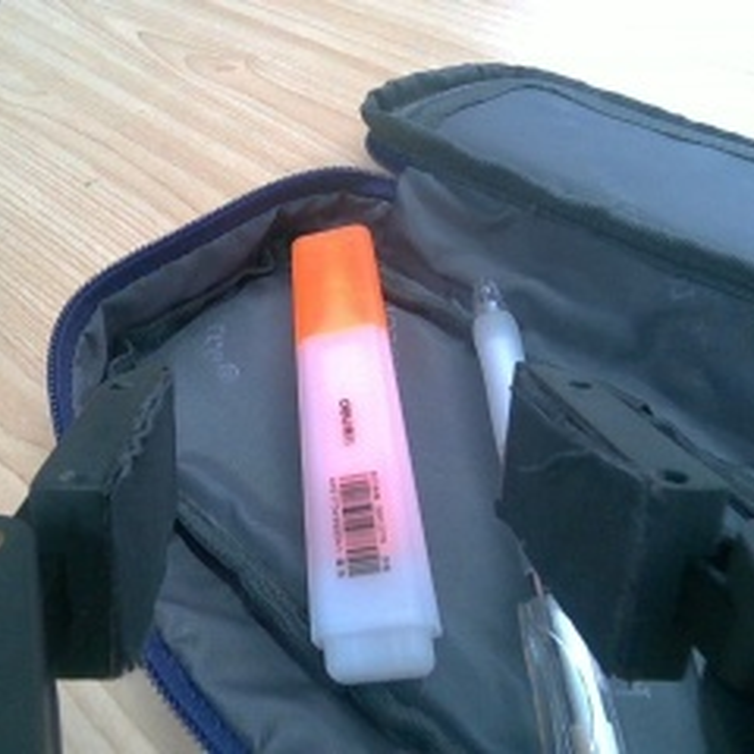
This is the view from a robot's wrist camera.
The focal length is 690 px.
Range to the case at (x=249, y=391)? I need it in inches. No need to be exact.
Looks like 7in.
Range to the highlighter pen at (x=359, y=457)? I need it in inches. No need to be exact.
Looks like 6in.
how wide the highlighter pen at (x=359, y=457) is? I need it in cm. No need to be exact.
About 2cm.
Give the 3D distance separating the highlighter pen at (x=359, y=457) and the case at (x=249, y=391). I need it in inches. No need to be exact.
It comes to 2in.
